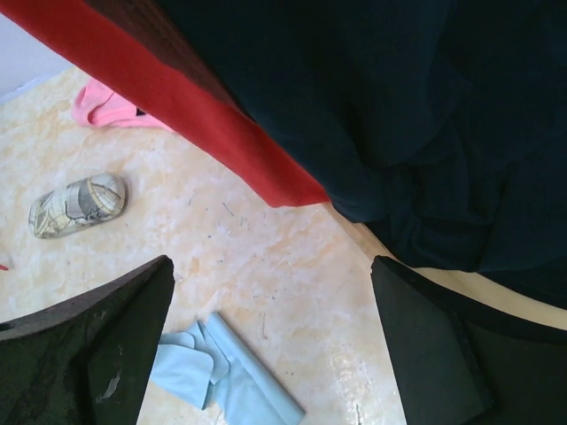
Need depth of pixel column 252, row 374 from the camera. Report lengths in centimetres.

Approximately 34.2 cm.

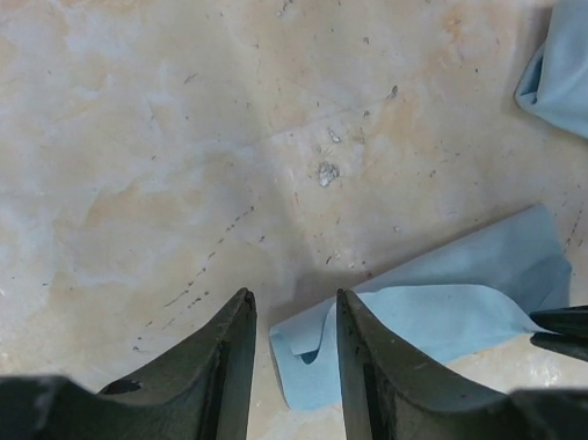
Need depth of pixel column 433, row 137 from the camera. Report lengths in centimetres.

Approximately 19.3 cm.

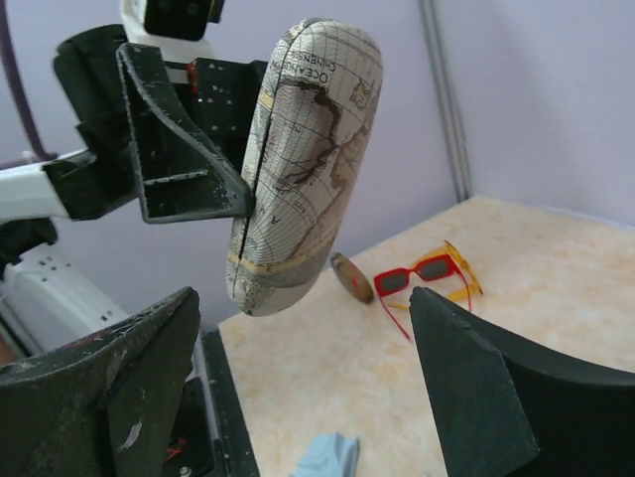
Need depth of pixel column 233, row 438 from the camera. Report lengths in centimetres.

Approximately 53.9 cm.

